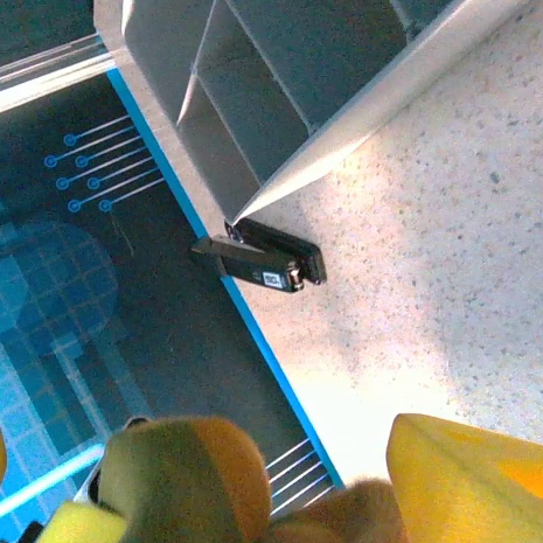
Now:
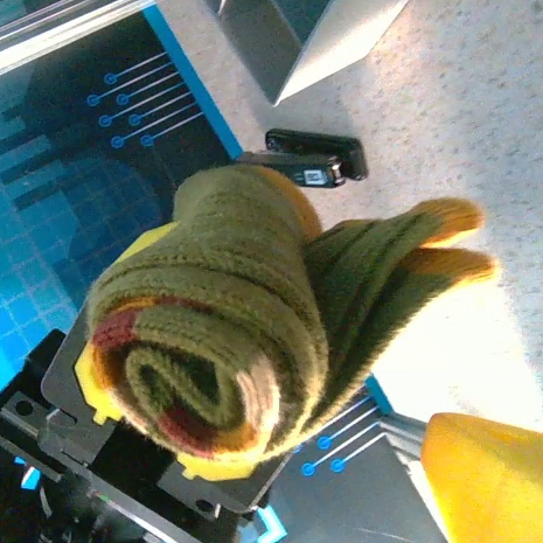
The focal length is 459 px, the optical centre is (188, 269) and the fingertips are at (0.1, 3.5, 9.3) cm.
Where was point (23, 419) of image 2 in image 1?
out of view
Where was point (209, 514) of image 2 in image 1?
out of view
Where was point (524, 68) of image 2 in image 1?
[482, 227]
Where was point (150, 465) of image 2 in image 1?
out of view
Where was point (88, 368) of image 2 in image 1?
out of view
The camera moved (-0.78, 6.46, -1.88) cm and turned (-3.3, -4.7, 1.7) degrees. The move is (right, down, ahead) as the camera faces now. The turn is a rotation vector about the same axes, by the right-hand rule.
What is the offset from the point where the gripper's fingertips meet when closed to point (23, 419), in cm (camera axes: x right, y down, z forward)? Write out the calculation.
Same point in image 1: out of view, so can't triangulate
Depth ~ 15.4 cm
Right of the camera = (x - centre x) * depth / focal length = (23 - 188) * 15.4 / 459 = -5.5 cm
Down from the camera = (y - centre y) * depth / focal length = (419 - 269) * 15.4 / 459 = 5.0 cm
From the fingertips = (right, down, depth) - fingertips = (-5.5, 5.0, 15.4) - (0.1, 3.5, 9.3) = (-5.6, 1.5, 6.1) cm
Between the fingers? no
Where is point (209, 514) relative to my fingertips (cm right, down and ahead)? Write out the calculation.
Same point in image 1: out of view, so can't triangulate
Depth ~ 13.9 cm
Right of the camera = (x - centre x) * depth / focal length = (209 - 188) * 13.9 / 459 = 0.6 cm
Down from the camera = (y - centre y) * depth / focal length = (514 - 269) * 13.9 / 459 = 7.4 cm
From the fingertips = (right, down, depth) - fingertips = (0.6, 7.4, 13.9) - (0.1, 3.5, 9.3) = (0.5, 3.9, 4.6) cm
Between the fingers? no
